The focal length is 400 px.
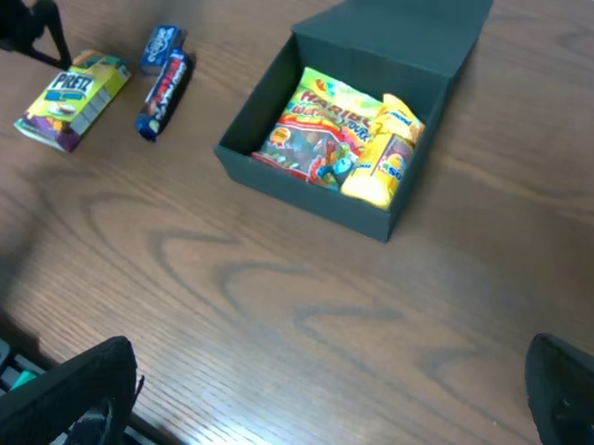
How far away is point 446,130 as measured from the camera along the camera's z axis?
1.591ft

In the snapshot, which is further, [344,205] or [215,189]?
[215,189]

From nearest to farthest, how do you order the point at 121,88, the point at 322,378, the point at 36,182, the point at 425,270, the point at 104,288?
the point at 322,378 < the point at 425,270 < the point at 104,288 < the point at 36,182 < the point at 121,88

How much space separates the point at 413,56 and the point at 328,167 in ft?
0.522

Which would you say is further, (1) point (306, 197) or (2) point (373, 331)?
(1) point (306, 197)

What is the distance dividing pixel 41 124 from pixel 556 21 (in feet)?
2.319

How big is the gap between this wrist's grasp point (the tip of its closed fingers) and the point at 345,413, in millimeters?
322

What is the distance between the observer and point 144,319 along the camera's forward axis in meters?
0.445

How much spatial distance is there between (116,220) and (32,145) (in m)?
0.188

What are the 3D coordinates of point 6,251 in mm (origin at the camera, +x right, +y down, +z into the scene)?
(-349, 35, 507)

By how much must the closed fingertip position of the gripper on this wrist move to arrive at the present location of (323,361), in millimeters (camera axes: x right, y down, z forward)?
(21, 104, 305)

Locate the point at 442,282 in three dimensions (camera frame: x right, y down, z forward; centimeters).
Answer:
(15.3, 6.3, 41.2)

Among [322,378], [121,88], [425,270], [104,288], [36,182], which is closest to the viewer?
[322,378]

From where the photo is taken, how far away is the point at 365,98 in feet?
1.638

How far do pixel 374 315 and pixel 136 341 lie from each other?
252 millimetres

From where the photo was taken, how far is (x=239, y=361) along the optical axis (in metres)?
0.413

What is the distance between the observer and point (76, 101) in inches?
21.51

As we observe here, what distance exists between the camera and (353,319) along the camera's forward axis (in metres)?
0.411

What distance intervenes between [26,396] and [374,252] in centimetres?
38.8

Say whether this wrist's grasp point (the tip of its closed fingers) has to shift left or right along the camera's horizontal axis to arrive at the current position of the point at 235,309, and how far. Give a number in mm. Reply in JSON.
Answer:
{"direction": "left", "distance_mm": 71}

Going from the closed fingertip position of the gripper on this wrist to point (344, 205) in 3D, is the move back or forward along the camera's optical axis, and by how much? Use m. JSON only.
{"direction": "forward", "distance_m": 0.306}

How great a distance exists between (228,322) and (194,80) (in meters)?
0.345

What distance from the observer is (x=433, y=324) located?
1.304 ft

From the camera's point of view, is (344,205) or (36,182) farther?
(36,182)

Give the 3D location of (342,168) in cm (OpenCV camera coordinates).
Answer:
(5.4, -6.3, 46.7)

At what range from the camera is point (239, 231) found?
1.544 ft

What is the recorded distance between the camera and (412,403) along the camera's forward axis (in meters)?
0.372
